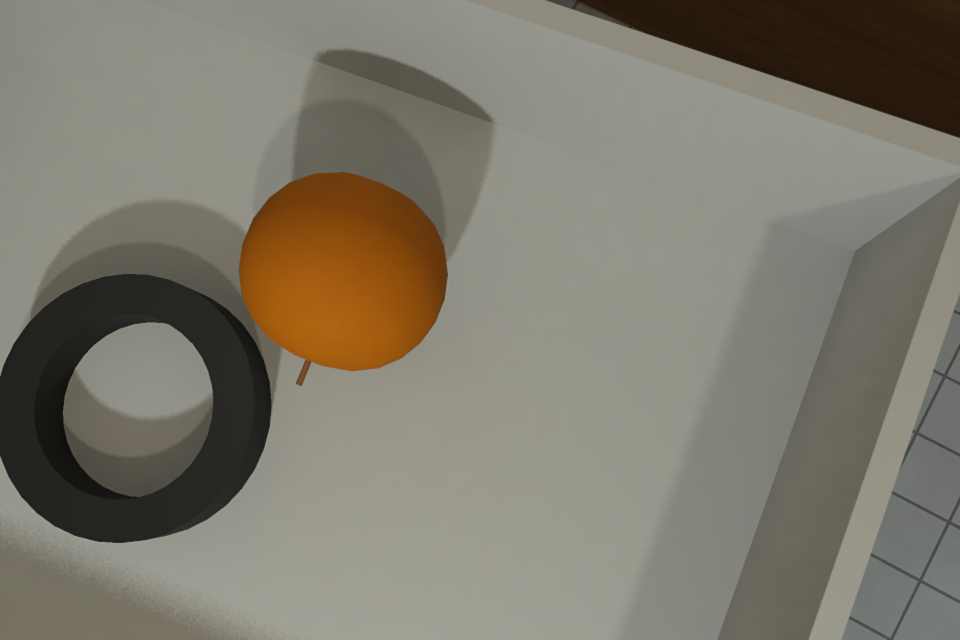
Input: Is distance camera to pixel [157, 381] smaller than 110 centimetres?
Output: Yes
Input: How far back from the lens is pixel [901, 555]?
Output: 39.7 centimetres
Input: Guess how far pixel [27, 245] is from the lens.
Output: 44.2 centimetres
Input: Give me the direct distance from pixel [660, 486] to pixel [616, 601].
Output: 5.0 centimetres
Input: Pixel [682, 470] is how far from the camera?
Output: 40.6 centimetres
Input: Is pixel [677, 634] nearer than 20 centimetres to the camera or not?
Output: No
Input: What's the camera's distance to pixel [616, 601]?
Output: 40.0 centimetres
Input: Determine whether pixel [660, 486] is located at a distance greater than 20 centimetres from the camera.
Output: Yes
